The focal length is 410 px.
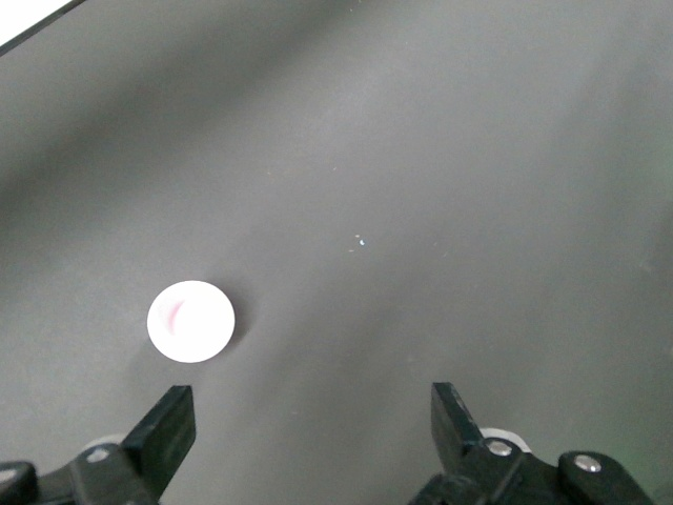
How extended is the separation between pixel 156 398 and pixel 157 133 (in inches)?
11.86

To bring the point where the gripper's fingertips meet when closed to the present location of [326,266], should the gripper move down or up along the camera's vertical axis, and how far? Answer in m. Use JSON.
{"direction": "up", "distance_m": 0.050}

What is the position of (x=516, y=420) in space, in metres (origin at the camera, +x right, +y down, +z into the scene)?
(0.251, 0.232, 0.575)

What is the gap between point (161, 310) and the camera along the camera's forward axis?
387mm

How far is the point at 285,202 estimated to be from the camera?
1.688 ft

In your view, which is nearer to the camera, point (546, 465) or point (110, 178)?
point (546, 465)

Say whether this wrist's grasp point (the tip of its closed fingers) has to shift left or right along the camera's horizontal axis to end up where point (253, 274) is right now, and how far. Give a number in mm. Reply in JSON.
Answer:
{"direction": "left", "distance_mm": 93}

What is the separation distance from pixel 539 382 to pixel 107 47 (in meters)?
0.723

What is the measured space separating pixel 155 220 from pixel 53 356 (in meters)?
0.172

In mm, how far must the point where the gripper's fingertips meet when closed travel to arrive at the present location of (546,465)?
87

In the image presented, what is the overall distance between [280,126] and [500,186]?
346mm

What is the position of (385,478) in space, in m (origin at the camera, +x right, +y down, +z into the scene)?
(0.056, 0.274, 0.502)

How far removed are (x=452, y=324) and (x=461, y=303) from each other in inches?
1.30

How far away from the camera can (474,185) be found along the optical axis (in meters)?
0.614

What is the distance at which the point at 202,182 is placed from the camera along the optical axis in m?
0.485

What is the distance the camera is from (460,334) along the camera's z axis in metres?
0.567

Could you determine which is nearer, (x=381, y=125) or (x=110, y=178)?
(x=110, y=178)

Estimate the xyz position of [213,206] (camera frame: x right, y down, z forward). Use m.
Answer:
(-0.150, -0.060, 0.485)

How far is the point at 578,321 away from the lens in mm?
639

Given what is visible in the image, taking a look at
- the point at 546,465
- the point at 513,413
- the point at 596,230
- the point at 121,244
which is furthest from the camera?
the point at 596,230

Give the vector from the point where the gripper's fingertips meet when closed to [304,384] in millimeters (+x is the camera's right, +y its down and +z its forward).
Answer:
(-32, 90, 324)

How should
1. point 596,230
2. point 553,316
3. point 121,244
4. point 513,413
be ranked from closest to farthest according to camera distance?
point 121,244 < point 513,413 < point 553,316 < point 596,230

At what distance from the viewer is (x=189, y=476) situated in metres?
0.434

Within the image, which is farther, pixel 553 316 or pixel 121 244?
pixel 553 316

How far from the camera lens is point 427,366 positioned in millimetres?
543

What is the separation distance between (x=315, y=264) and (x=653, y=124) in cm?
72.9

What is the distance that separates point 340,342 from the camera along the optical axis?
510 millimetres
